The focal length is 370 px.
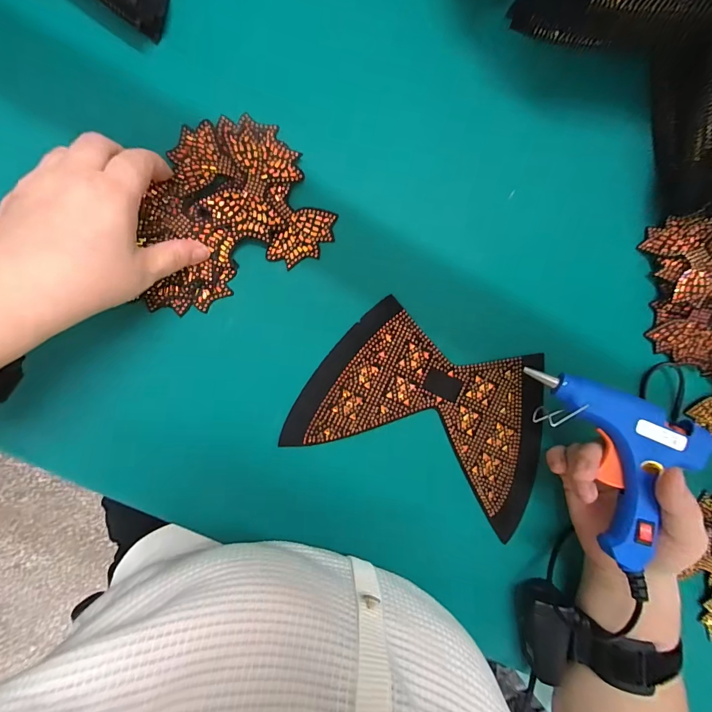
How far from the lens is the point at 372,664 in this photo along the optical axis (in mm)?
204

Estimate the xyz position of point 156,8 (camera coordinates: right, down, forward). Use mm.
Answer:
(-141, -245, 258)

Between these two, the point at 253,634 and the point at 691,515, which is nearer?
the point at 253,634

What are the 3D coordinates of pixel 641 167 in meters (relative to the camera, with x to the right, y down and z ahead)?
(0.248, -0.163, 0.317)

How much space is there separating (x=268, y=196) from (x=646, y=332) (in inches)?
13.54

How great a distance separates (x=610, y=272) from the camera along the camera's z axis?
0.33m

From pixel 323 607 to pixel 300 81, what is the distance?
17.61 inches

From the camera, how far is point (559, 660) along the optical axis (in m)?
0.29

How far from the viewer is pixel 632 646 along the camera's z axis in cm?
26.8

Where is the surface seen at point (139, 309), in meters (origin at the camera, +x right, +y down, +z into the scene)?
(-0.163, -0.035, 0.276)

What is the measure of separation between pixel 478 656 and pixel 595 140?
16.75 inches

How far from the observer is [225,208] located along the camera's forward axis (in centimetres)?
27.0

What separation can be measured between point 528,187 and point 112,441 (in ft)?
1.41

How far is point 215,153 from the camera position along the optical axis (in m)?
0.28

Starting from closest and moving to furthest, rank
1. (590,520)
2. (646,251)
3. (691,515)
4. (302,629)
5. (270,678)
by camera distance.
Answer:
(270,678)
(302,629)
(691,515)
(590,520)
(646,251)

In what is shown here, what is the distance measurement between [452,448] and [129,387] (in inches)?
10.39

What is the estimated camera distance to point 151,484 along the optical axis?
0.954 feet

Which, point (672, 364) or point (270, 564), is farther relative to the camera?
point (672, 364)

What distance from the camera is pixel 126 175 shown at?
21.3 centimetres

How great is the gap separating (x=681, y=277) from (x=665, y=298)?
0.02 meters

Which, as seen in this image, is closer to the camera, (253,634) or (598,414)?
(253,634)

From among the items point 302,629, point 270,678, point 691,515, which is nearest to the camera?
point 270,678

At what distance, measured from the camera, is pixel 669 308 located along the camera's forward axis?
1.044 ft
